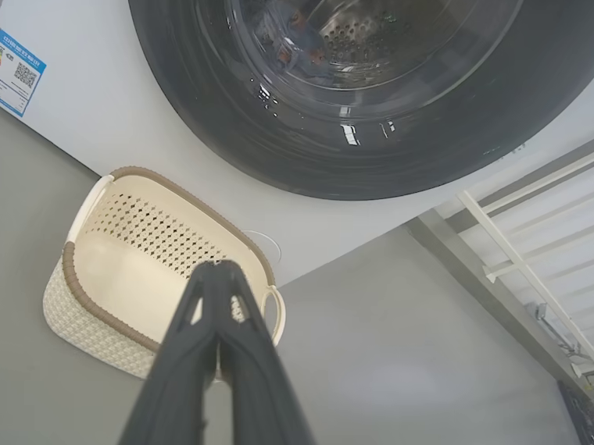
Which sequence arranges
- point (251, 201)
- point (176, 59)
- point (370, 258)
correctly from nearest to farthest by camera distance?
point (176, 59)
point (251, 201)
point (370, 258)

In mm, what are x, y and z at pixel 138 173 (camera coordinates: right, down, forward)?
(-190, -58, 436)

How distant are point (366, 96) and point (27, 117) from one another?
1.436 ft

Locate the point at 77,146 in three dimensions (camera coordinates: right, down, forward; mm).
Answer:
(-301, -105, 481)

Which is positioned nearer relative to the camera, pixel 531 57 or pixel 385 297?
pixel 531 57

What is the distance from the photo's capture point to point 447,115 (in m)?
0.427

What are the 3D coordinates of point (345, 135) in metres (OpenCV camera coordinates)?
(0.054, -0.099, 0.444)

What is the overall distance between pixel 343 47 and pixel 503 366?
4.834ft

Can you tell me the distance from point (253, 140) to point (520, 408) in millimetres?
1472

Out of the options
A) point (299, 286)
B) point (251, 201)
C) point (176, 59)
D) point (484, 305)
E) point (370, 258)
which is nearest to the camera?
point (176, 59)

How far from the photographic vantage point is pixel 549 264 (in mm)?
1677

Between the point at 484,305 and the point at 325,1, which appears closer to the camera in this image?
the point at 325,1

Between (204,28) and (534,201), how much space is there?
1478 mm

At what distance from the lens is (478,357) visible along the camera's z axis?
1.374m

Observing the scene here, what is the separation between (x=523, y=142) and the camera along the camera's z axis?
428mm

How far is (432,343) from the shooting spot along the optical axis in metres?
1.156

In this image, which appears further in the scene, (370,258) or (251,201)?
(370,258)

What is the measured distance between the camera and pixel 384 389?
2.811 ft

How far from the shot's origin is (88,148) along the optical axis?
48.2 cm

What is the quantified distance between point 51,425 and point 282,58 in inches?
18.36

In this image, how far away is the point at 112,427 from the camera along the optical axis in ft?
1.308

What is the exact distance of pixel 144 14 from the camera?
340mm

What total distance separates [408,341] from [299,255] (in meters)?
0.566
